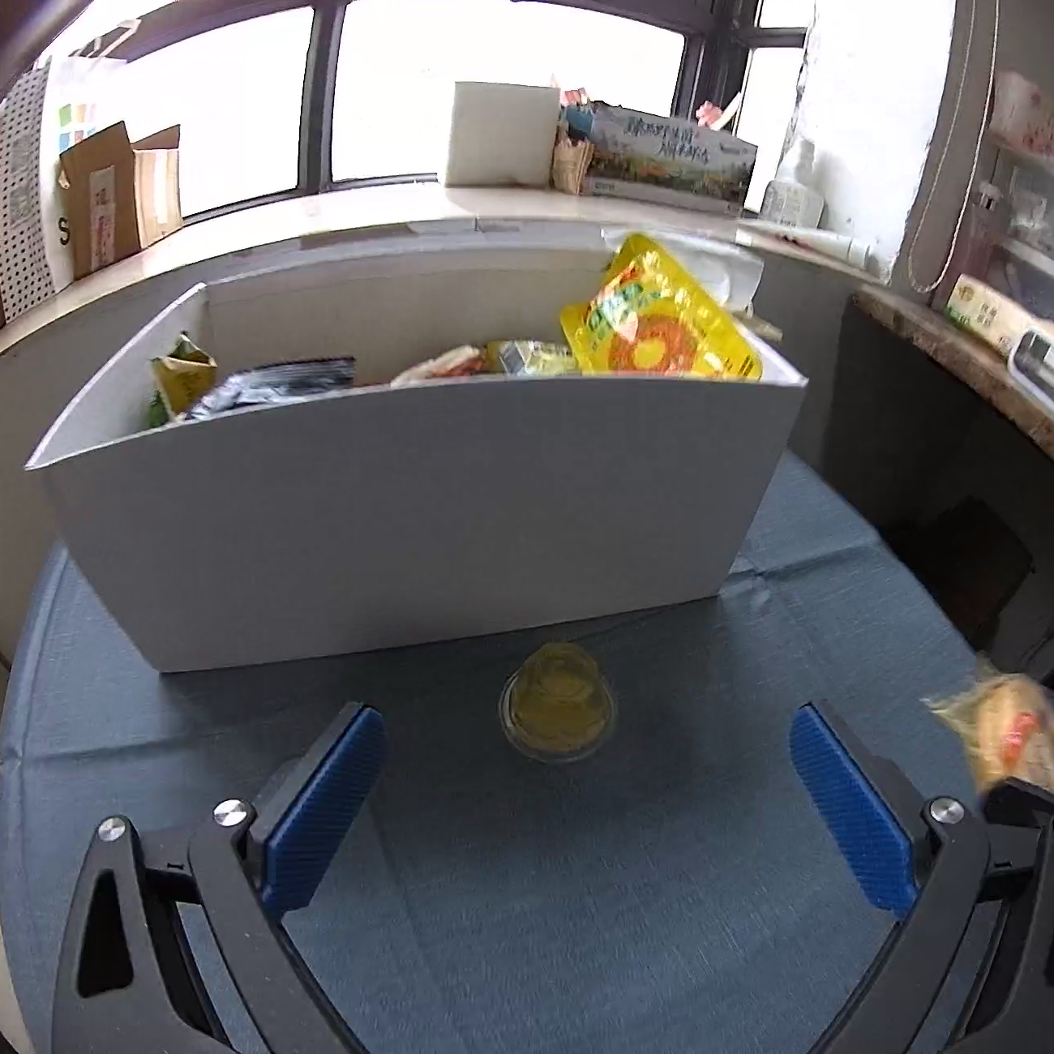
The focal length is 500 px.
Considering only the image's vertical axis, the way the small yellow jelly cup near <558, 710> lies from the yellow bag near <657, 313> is down.
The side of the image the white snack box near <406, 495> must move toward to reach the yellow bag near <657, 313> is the right.
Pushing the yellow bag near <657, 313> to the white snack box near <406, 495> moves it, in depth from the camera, closer
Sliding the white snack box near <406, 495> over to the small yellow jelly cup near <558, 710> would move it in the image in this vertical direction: down.
